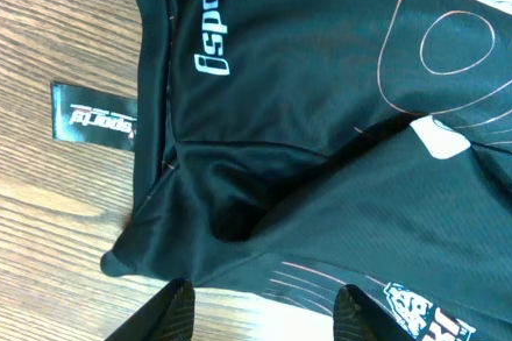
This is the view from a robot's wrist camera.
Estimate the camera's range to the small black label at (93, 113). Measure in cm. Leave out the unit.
19.0

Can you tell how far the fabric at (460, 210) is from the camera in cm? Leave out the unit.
17.2

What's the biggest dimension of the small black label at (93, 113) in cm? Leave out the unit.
4.4

